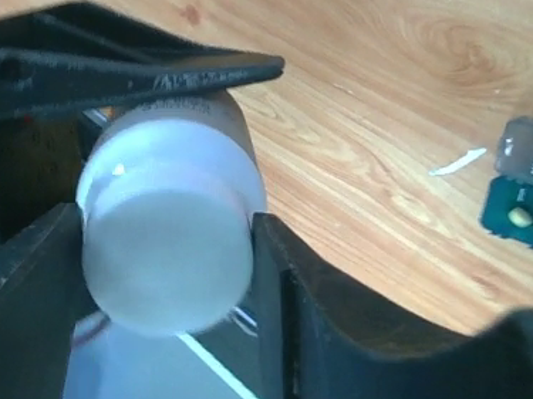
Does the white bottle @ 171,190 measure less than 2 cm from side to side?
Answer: No.
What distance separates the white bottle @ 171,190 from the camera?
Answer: 13.1 cm.
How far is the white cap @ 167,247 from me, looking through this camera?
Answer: 13.5 cm.
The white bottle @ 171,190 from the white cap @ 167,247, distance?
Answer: 1.3 cm.
